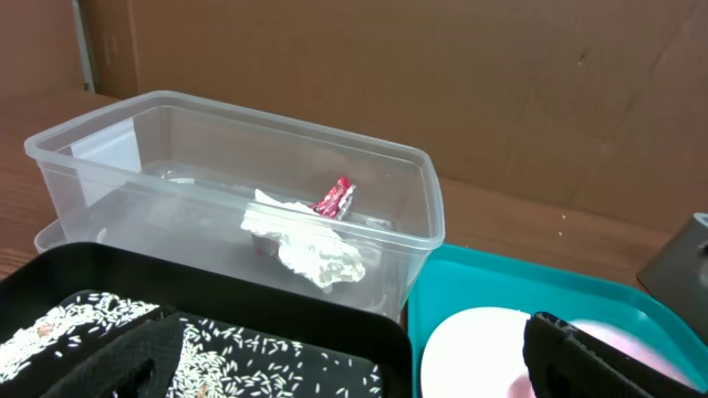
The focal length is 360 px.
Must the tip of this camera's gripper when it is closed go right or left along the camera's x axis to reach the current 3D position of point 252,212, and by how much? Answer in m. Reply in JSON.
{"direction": "left", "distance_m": 0.072}

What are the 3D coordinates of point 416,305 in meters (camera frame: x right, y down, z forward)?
(0.058, 0.100, 0.340)

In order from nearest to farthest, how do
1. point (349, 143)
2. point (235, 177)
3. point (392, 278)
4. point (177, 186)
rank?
1. point (177, 186)
2. point (392, 278)
3. point (349, 143)
4. point (235, 177)

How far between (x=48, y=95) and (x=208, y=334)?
0.558 m

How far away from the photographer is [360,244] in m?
0.257

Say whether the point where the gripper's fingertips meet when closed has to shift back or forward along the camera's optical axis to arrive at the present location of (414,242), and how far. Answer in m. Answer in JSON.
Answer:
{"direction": "forward", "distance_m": 0.153}

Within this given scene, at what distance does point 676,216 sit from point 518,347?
50.8 centimetres

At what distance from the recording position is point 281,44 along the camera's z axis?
22.37 inches

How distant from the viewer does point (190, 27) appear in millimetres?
582

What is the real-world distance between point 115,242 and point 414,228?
0.863ft

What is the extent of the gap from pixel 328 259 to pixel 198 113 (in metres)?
0.238

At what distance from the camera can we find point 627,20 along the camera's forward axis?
0.475 m

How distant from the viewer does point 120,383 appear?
7.1cm

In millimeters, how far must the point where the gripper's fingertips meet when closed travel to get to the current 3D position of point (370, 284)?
199

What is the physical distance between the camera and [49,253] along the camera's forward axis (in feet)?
0.820

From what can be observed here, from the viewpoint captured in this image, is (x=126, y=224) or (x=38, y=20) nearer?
(x=126, y=224)

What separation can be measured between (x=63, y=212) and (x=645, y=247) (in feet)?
2.417

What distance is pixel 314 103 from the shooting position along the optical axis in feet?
1.985

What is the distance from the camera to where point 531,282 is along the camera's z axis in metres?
0.411

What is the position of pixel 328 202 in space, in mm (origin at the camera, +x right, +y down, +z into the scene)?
(-29, 3, 388)

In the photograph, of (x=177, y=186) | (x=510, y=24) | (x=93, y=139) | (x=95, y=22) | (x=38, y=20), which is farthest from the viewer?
(x=95, y=22)

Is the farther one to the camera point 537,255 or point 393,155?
point 537,255

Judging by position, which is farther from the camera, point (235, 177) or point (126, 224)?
point (235, 177)

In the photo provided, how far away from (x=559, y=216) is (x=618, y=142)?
143mm

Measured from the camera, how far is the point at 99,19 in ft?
2.004

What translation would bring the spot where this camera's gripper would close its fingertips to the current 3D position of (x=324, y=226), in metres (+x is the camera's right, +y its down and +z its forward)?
(-0.020, -0.016, 0.152)

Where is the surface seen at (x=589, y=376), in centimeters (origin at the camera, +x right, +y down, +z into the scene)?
(4.7, 3.5, 7.1)
